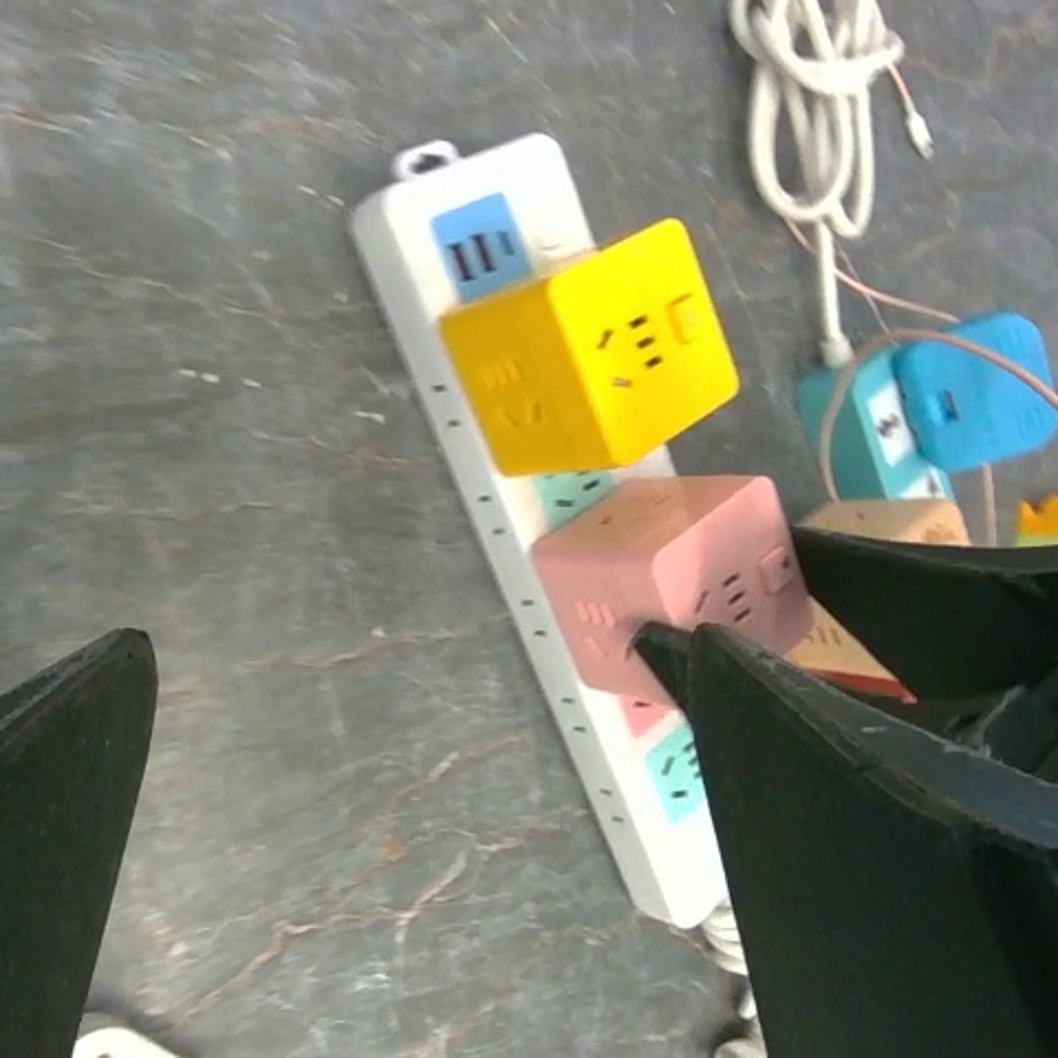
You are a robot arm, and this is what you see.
**In this photo, which edge of the power strip at <474, 221> faces toward the pink cube at <671, 556>: left or right?**
right

**If fog creeps into the image from the bottom edge, which of the power strip at <474, 221> or the pink cube at <671, 556> is swallowed first?**
the pink cube

**If a zoomed-in crop is centered on the pink cube at <671, 556> and I want it on the power strip at <474, 221> instead, which way do I slide the crop, right or left?**
left

**With y growing downward, would a filter keeping objects whose y is greater than the y of the pink cube at <671, 556> keep the power strip at <474, 221>?**
no

